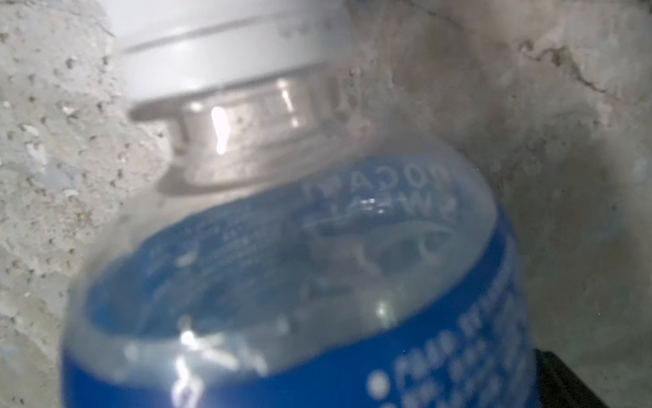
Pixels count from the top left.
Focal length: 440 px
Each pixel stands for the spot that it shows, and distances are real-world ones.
So how far is the spot at (2, 324) from the spot at (595, 96)?
Answer:
They're about 0.157m apart.
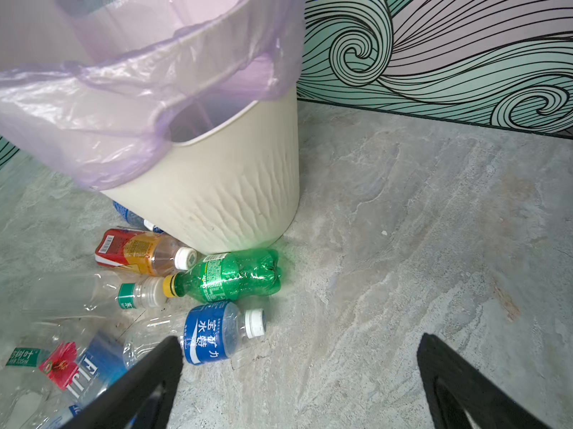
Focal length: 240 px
So how far is the spot at (256, 365) from the spot at (562, 189)?
Answer:
They're about 0.532m apart.
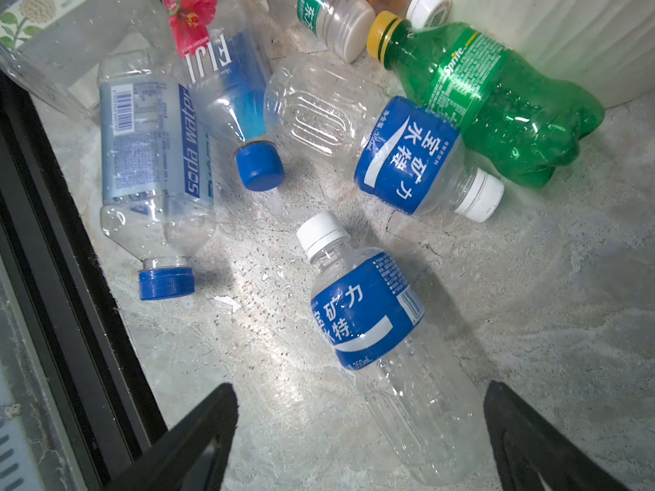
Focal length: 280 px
So how far is the spot at (516, 289) from the spot at (151, 189)?
Answer:
They're about 0.264m apart.
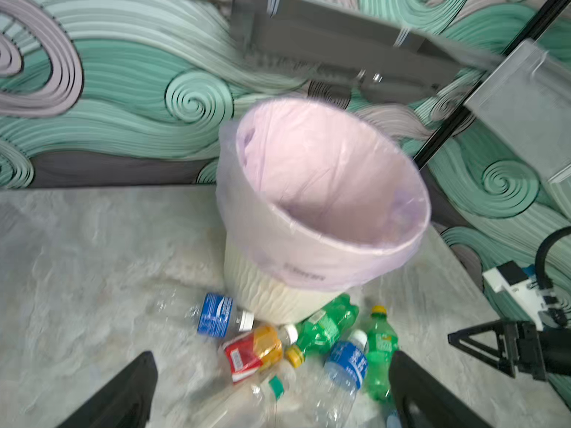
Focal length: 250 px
So how far is the spot at (411, 305) from the spot at (416, 190)?
Answer:
They're about 0.372m apart.
